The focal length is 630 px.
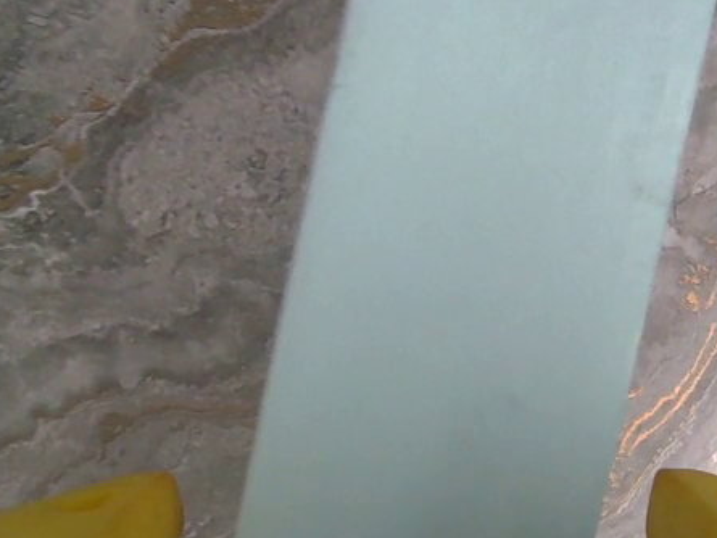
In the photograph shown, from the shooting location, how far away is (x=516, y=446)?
0.237ft

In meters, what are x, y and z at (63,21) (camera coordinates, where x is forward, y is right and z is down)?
(0.185, -0.083, -0.070)

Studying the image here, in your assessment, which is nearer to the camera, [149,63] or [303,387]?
[303,387]

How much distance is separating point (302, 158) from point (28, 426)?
111 mm

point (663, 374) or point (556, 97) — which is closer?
point (556, 97)

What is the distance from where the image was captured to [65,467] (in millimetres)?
188

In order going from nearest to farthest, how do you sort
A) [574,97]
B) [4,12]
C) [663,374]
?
[574,97] < [663,374] < [4,12]

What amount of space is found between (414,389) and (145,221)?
132mm

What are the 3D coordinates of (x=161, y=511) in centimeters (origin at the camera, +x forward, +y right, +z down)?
(8.9, -2.7, 3.4)

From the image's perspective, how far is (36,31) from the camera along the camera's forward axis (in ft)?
0.609

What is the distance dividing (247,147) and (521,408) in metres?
0.128

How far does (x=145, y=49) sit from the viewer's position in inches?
7.16

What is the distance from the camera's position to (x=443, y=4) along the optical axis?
2.78 inches

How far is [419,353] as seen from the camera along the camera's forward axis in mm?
73

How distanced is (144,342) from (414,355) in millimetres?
131

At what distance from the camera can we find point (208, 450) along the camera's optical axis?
183 mm

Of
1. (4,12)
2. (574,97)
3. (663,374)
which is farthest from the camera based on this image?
(4,12)

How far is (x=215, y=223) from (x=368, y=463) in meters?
0.120

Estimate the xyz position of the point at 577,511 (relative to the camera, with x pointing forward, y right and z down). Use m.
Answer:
(0.072, 0.026, 0.028)

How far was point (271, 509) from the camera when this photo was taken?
0.075m

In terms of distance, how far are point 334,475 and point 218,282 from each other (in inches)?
4.52

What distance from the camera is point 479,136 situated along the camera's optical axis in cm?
7.1

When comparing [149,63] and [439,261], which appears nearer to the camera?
[439,261]
